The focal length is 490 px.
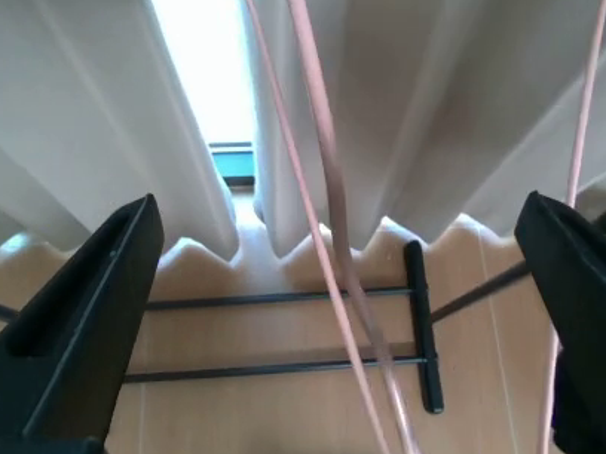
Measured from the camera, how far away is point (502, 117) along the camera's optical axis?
2.218 ft

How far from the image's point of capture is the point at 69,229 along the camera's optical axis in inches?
40.29

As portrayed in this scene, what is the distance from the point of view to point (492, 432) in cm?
105.9

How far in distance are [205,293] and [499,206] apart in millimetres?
705

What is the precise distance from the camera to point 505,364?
1116 mm

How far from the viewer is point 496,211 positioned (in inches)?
43.61

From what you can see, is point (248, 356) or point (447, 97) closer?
point (447, 97)

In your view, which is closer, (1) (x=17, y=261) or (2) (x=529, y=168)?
(2) (x=529, y=168)

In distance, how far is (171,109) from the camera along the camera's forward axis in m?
0.571

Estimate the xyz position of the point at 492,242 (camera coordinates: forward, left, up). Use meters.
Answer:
(1.215, -0.479, -0.039)

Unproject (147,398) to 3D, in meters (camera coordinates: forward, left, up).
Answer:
(1.065, 0.341, -0.378)

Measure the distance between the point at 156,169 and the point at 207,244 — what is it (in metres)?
0.358

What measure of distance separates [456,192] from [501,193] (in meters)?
0.153

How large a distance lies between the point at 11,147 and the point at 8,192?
25.5 centimetres

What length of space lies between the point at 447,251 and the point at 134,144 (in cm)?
81.6

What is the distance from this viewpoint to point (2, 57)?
1.533 ft

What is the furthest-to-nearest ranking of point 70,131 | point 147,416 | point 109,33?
point 147,416, point 70,131, point 109,33

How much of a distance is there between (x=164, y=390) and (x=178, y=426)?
0.084 meters

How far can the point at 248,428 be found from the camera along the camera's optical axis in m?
1.049

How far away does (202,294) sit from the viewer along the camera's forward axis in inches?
45.29

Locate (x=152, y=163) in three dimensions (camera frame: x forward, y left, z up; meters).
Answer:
(0.736, 0.228, 0.096)

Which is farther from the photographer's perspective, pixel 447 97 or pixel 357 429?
pixel 357 429

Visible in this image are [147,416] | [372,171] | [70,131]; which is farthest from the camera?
[147,416]
